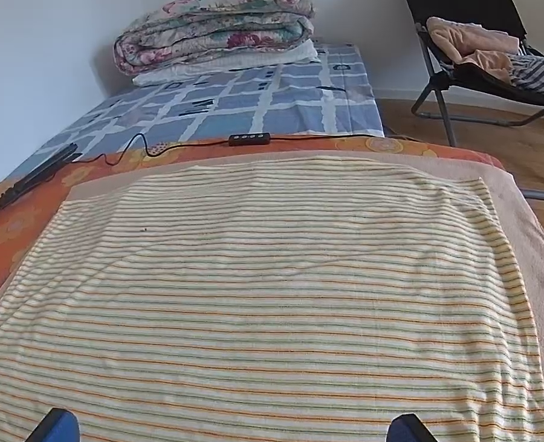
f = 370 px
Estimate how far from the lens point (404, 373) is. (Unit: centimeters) 24.3
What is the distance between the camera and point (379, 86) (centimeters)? 175.0
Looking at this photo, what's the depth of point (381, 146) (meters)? 0.580
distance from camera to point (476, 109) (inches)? 63.1
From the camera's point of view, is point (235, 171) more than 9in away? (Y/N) Y
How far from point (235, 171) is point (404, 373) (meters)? 0.337
